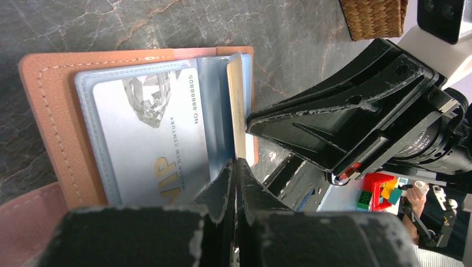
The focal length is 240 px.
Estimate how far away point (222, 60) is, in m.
0.151
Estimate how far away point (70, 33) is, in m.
0.100
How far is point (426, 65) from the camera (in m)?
0.157
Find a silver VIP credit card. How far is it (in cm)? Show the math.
Position in the image: (151, 155)
Edge pixels: (92, 143), (204, 129)
Apparent size = sqrt((204 - 92)^2 + (143 - 129)^2) = 113 px
True size: about 6.1 cm
Depth = focal length * true size / apparent size = 240 * 6.1 / 113 = 13.0 cm
